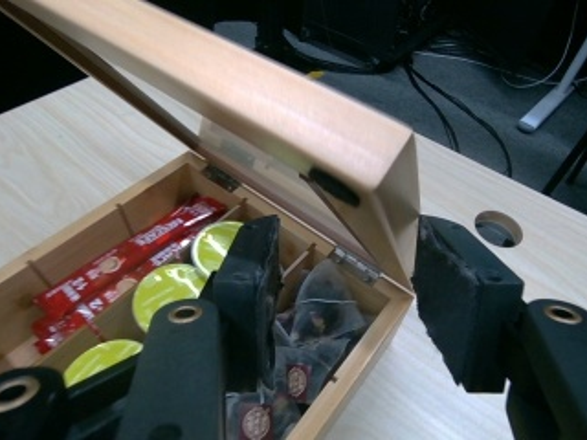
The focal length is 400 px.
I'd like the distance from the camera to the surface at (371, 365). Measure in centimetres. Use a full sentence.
From the look of it, the surface at (371, 365) is 27.3 cm from the camera.
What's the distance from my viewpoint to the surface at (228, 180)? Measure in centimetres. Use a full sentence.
The range from the camera to the surface at (228, 180) is 33.7 cm.
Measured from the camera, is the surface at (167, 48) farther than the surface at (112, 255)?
No
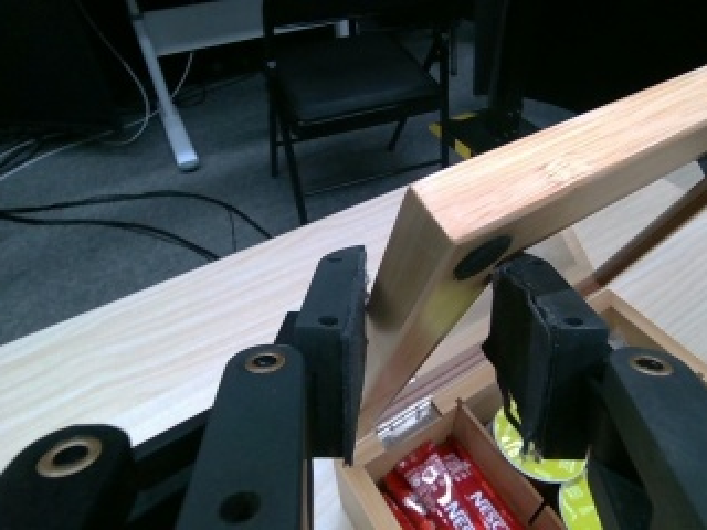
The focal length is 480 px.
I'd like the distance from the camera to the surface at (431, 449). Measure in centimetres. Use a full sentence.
From the look of it, the surface at (431, 449) is 28.2 cm from the camera.
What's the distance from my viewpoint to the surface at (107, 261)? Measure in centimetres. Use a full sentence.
The range from the camera to the surface at (107, 261) is 139.7 cm.
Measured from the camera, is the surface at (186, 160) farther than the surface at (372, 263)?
Yes
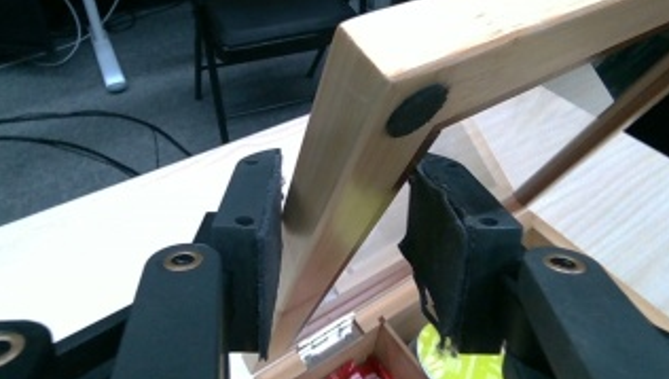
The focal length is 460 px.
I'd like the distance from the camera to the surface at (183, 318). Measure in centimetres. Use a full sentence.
From the look of it, the surface at (183, 318) is 5.8 cm from the camera.
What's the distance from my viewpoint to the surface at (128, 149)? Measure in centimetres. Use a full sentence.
The range from the camera to the surface at (128, 149) is 138.6 cm.
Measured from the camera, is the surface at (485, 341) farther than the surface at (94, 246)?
No
